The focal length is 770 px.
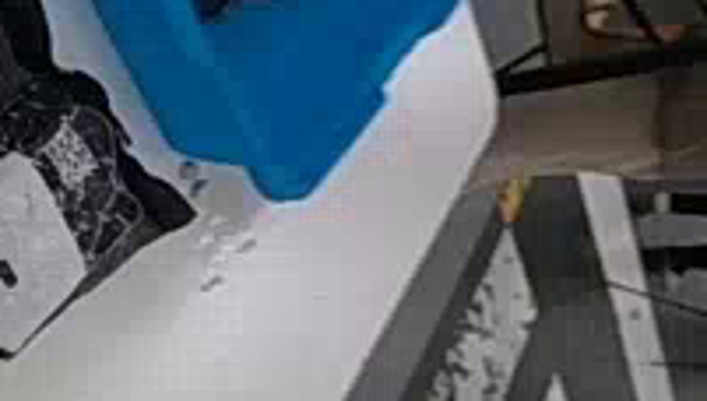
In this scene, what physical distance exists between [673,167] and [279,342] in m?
1.227

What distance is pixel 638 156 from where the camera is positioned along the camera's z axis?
1511mm

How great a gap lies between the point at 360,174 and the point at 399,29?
0.120 metres

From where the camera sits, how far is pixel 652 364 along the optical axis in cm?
450.9

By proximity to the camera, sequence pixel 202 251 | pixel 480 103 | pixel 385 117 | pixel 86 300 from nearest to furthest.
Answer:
pixel 86 300 → pixel 202 251 → pixel 385 117 → pixel 480 103

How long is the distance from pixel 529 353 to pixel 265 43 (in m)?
2.692

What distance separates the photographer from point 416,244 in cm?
60.6

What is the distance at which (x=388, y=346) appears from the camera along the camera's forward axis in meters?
2.086

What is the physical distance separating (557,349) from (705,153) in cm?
189.1

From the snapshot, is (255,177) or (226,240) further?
(226,240)

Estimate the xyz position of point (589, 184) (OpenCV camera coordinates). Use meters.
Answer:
(1.039, -0.064, 3.725)

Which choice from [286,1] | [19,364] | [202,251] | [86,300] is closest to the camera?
[19,364]

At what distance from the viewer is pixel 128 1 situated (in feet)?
1.104

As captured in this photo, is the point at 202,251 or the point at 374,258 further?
the point at 374,258

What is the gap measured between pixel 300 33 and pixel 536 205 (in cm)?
275.5

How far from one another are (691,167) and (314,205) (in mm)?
1175

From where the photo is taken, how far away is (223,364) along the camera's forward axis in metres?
0.403

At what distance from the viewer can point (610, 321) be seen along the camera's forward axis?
386.7cm

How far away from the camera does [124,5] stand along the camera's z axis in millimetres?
340

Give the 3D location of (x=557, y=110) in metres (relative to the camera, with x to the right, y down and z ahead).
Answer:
(0.372, -0.166, 1.544)

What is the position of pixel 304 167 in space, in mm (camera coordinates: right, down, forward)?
(-24, -15, 358)

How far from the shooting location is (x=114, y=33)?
0.357 meters

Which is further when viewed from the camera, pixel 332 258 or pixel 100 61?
pixel 332 258
